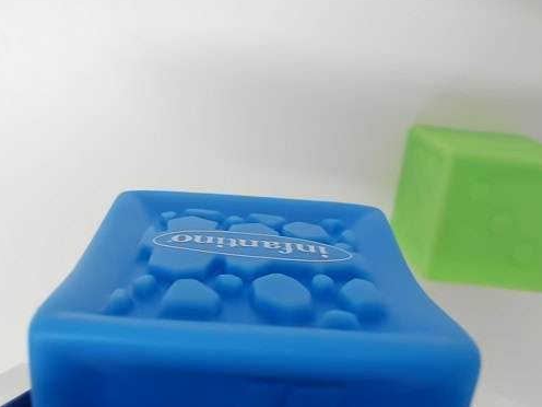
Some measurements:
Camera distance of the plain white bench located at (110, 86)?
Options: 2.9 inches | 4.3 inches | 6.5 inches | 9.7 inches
9.7 inches
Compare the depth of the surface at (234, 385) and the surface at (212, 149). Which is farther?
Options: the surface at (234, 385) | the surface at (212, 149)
the surface at (212, 149)
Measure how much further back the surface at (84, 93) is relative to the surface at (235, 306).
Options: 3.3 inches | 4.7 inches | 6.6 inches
6.6 inches
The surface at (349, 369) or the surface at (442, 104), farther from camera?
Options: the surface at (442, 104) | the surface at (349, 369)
the surface at (442, 104)
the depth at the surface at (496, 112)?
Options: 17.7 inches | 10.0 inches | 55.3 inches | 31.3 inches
10.0 inches
